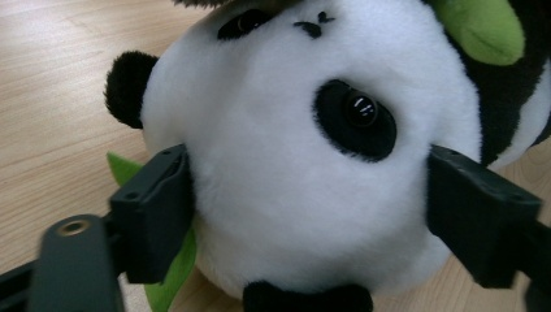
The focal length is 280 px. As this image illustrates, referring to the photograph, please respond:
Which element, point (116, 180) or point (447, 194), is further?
point (116, 180)

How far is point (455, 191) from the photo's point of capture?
0.227 ft

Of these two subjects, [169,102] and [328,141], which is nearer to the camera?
[328,141]

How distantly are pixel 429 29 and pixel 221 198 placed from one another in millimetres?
83

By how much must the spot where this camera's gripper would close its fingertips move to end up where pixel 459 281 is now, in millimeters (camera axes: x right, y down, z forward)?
(92, 61, 40)

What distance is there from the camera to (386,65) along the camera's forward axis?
81 mm

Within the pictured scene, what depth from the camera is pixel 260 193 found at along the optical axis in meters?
0.082

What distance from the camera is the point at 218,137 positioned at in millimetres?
89

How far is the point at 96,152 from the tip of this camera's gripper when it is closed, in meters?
0.113

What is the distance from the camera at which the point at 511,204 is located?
57 mm

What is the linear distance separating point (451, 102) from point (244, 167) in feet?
0.224

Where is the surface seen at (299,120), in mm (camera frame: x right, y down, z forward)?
(7, -10, 80)

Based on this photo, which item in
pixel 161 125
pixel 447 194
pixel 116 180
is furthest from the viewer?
pixel 116 180

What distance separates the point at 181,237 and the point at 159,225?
13 mm

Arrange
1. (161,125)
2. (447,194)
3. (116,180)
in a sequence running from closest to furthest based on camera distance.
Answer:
1. (447,194)
2. (161,125)
3. (116,180)

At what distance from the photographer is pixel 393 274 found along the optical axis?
0.290ft

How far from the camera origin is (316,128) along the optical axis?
8.0 centimetres

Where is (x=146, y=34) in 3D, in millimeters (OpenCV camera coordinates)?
(-104, -98, 226)

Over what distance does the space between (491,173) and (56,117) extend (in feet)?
0.660

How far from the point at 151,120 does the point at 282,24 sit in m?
0.058

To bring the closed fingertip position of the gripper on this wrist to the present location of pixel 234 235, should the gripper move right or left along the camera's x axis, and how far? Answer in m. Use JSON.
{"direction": "left", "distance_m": 0.022}

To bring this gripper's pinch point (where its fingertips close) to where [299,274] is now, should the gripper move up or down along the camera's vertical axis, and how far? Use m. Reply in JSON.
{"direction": "down", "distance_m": 0.027}

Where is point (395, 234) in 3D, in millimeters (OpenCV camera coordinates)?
(36, 24, 85)

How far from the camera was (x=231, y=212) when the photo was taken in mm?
87

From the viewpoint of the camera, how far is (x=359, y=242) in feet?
0.266

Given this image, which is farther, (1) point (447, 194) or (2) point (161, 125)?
(2) point (161, 125)

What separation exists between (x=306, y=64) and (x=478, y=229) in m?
0.059
